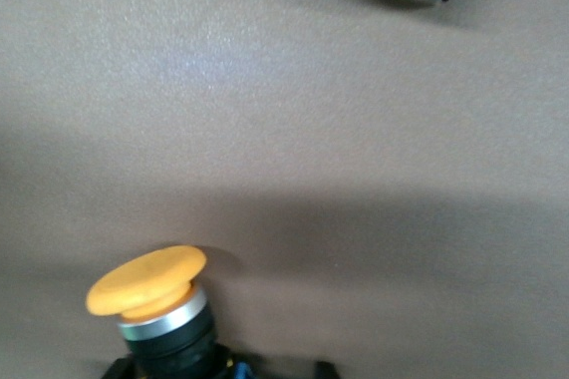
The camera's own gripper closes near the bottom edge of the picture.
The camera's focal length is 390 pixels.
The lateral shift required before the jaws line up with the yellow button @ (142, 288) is 0.9 in left.
